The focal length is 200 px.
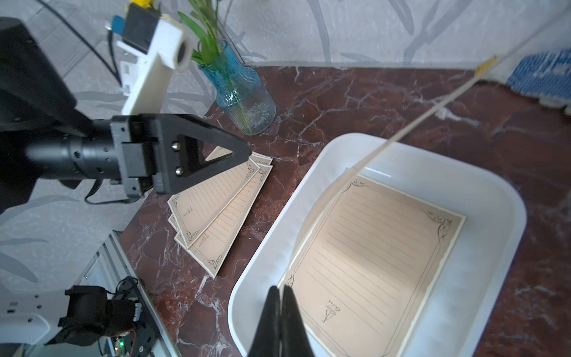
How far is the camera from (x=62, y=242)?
0.58m

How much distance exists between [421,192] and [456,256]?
0.09 meters

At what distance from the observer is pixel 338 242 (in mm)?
342

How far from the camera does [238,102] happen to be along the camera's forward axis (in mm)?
473

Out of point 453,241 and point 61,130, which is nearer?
point 61,130

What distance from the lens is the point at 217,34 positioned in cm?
42.1

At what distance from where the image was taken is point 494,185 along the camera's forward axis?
0.23 metres

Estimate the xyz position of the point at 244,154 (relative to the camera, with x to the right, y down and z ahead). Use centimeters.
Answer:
(-3.4, -2.3, 19.6)

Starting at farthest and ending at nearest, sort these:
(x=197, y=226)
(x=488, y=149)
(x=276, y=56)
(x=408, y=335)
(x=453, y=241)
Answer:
(x=276, y=56), (x=197, y=226), (x=488, y=149), (x=453, y=241), (x=408, y=335)

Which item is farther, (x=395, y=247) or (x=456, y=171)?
(x=395, y=247)

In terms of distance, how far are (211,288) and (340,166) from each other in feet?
1.14

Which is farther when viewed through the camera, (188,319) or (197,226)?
(197,226)

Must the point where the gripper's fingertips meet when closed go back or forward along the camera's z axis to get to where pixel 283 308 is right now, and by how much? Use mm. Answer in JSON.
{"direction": "back", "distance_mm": 18}

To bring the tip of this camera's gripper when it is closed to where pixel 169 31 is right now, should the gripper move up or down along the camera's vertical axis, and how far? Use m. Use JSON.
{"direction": "up", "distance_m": 0.166}

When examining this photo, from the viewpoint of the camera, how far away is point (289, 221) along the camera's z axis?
1.136 feet

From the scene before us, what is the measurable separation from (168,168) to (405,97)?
1.474 ft

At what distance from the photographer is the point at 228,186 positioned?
1.685 feet

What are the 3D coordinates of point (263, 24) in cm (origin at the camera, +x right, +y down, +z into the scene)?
(-4.6, -43.1, 59.8)

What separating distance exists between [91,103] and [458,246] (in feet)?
2.76

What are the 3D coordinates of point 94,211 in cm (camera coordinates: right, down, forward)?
(-57.0, 9.3, 61.7)

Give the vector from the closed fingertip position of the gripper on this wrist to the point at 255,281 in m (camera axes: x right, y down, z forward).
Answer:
(-0.039, 0.108, 0.239)

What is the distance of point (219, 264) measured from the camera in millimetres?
420

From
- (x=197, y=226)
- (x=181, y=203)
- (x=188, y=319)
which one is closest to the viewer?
(x=188, y=319)

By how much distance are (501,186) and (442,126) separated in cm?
16.1

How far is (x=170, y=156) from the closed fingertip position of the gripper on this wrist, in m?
0.14

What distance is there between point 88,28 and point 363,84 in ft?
2.24

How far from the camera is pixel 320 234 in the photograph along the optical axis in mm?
362
